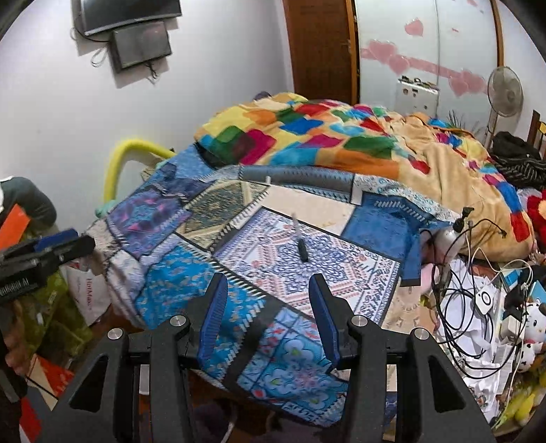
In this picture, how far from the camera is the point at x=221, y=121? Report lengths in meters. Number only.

0.798

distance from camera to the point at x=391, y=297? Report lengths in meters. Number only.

0.291

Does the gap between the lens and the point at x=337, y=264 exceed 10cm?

yes

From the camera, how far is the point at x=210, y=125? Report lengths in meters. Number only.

0.804

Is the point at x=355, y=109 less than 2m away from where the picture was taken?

yes

